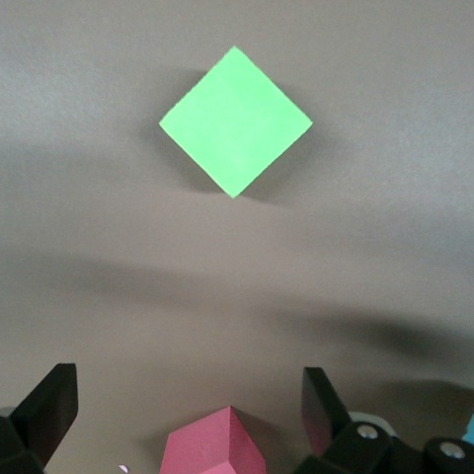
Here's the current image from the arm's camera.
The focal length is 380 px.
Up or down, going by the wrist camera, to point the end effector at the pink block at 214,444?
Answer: Down.
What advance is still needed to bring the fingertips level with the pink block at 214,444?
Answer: 10.3 centimeters.
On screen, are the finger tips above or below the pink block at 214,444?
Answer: Above.
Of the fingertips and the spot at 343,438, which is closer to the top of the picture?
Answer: The fingertips.
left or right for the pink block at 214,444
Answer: Right.
